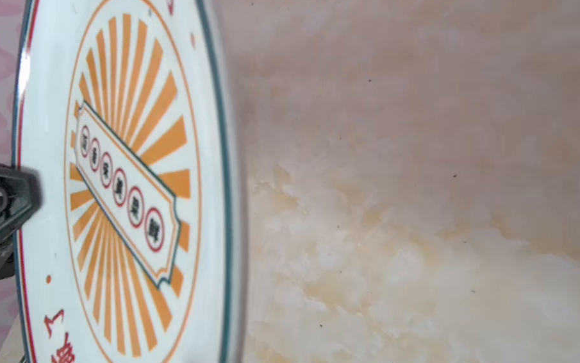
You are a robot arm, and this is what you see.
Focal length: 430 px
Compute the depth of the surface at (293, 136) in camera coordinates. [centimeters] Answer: 38 centimeters.
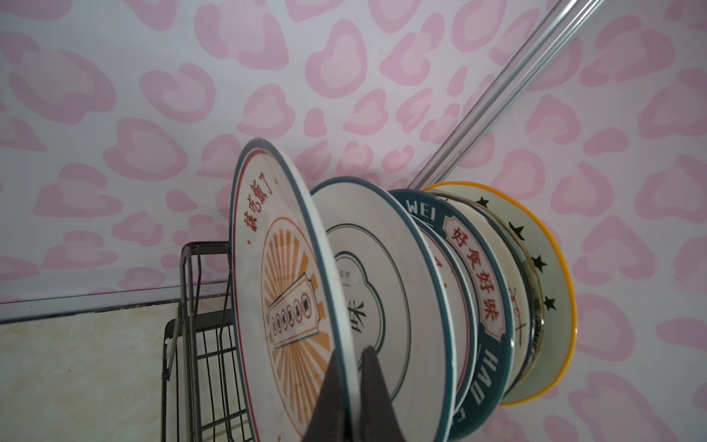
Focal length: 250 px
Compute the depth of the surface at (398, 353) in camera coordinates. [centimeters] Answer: 15 centimeters.
